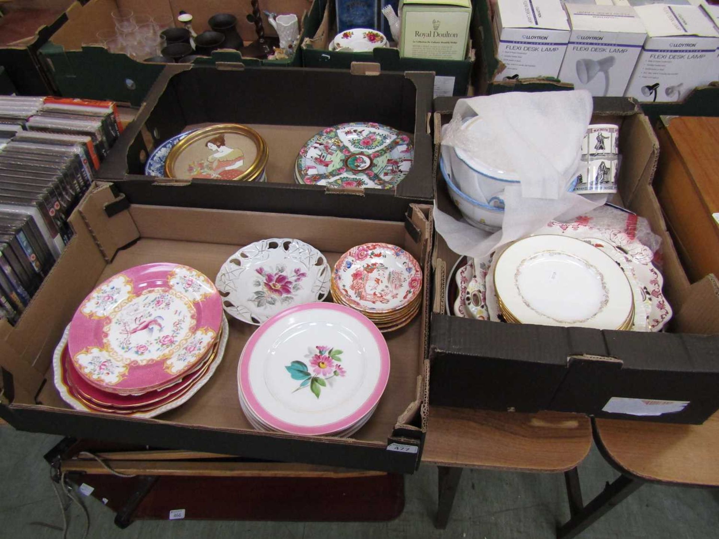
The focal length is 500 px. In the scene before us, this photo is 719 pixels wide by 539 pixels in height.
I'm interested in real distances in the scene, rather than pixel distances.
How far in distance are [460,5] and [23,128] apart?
1052mm

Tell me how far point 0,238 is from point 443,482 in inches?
44.5

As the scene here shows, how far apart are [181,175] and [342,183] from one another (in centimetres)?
39

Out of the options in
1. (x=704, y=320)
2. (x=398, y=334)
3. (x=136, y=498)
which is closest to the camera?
(x=704, y=320)

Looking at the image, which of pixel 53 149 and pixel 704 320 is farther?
pixel 53 149

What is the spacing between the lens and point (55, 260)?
1021mm

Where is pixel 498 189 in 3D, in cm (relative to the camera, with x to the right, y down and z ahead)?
(27, -16, 96)

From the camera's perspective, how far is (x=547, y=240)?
3.08ft

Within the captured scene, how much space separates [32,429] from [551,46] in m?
1.33

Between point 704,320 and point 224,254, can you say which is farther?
point 224,254

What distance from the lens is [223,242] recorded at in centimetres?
115

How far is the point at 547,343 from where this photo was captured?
72 cm

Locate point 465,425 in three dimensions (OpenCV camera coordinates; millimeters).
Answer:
(189, 278, 881)

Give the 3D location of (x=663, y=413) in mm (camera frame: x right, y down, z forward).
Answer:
(498, 237, 813)

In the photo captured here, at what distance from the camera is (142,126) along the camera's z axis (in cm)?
115

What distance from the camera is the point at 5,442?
163 centimetres

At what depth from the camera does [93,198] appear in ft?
3.30

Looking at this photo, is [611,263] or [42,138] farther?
[42,138]

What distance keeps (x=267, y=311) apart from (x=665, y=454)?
77 cm

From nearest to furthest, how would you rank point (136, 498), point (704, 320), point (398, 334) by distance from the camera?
point (704, 320)
point (398, 334)
point (136, 498)

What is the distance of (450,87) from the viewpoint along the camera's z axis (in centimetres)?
132

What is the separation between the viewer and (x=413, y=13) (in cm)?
121

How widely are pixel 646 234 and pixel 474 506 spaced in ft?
3.13
